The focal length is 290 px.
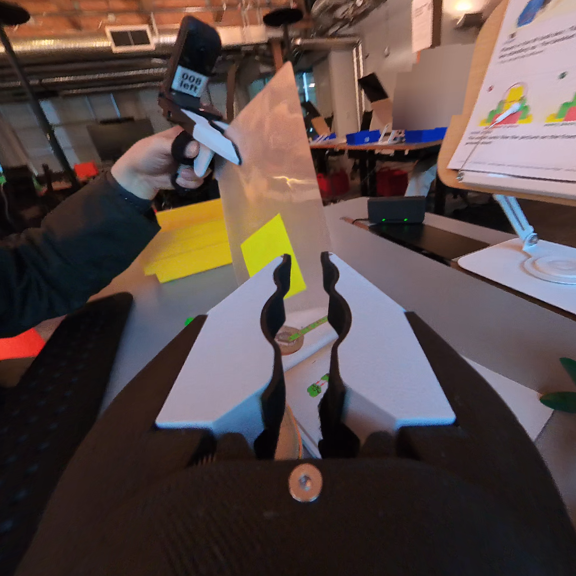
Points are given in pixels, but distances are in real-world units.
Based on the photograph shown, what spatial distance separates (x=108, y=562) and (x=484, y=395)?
0.077 meters

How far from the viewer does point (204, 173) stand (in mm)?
351

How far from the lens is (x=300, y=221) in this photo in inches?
10.20

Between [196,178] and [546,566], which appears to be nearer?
[546,566]

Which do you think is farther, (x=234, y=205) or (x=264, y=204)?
(x=234, y=205)

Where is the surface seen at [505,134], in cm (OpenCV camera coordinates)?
(26.7, -19.0, 32.9)

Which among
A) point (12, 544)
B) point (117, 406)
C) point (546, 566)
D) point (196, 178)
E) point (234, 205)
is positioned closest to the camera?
point (546, 566)

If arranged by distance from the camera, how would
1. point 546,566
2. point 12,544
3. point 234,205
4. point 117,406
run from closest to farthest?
point 546,566
point 117,406
point 12,544
point 234,205

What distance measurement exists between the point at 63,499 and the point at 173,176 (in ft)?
1.364

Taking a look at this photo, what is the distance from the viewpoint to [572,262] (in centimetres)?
37.2

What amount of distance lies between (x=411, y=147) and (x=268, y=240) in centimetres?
217.9

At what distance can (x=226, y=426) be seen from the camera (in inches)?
2.60

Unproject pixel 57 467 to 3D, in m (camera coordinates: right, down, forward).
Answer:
(-0.182, 0.142, 0.253)

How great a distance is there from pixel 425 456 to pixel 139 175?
45.9cm

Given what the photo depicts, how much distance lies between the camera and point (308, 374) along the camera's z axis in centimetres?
30.6

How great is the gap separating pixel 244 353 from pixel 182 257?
1.783ft

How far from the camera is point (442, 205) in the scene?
2396mm

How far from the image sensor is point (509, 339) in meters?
0.291

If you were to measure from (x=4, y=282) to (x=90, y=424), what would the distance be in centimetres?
25.9

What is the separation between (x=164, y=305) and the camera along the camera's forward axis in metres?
0.512

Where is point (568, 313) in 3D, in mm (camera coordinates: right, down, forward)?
(323, 28, 308)

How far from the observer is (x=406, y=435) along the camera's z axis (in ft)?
0.200

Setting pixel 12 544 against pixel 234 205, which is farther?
pixel 234 205
